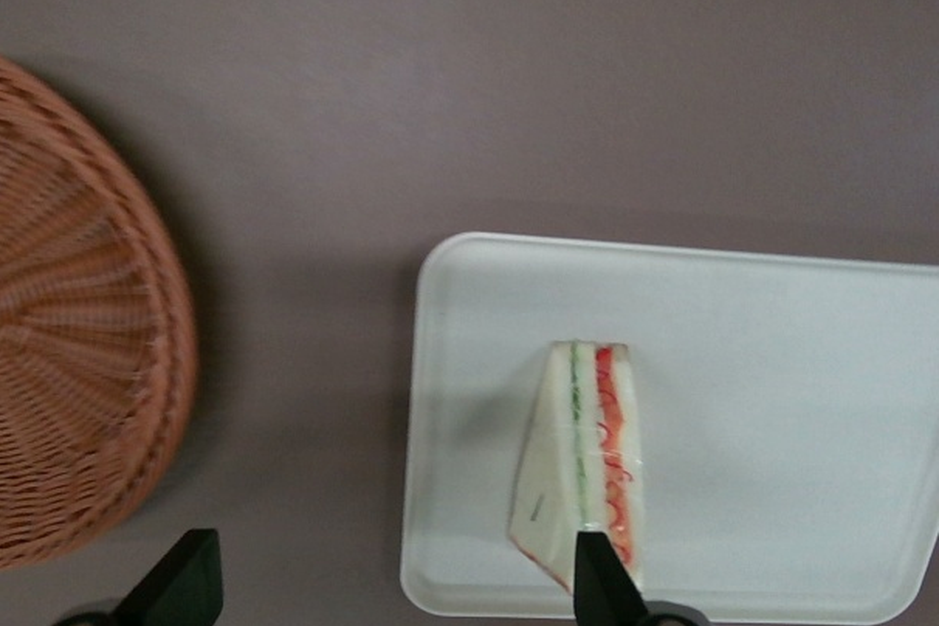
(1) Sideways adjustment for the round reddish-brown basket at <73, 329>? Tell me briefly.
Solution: 204 millimeters left, approximately.
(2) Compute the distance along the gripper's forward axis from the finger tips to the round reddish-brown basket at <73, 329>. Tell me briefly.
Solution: Something like 193 millimeters.
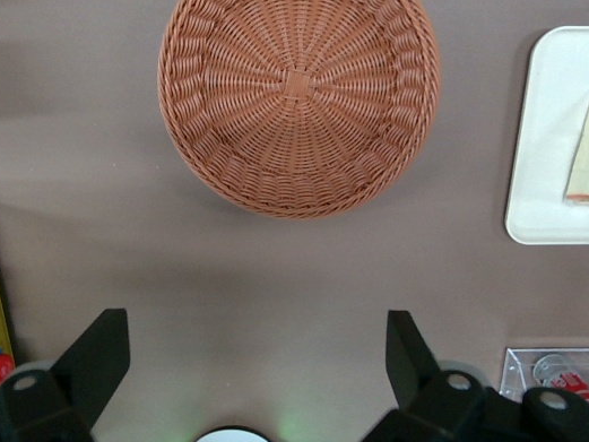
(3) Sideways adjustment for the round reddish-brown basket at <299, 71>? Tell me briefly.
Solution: 20 millimeters right, approximately.
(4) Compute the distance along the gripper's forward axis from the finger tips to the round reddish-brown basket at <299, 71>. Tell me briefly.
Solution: Something like 348 millimeters.
